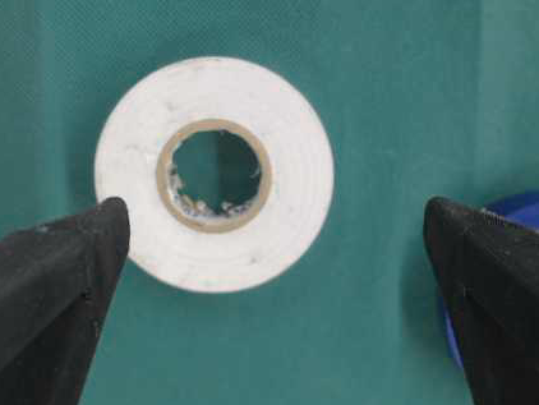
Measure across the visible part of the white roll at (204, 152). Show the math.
Actual span ≈ 7.6 cm
Opposite edges: (160, 69), (272, 277)
Apparent span = √((272 − 160)² + (277 − 69)²) = 236 px
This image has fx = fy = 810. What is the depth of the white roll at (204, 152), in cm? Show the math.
Depth = focal length × actual span / apparent span = 810 × 7.6 / 236 = 26.1 cm
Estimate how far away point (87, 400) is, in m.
0.29
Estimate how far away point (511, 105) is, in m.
0.28
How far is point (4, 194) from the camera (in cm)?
27.9
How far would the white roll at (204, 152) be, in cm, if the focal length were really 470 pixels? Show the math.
Depth = focal length × actual span / apparent span = 470 × 7.6 / 236 = 15.1 cm
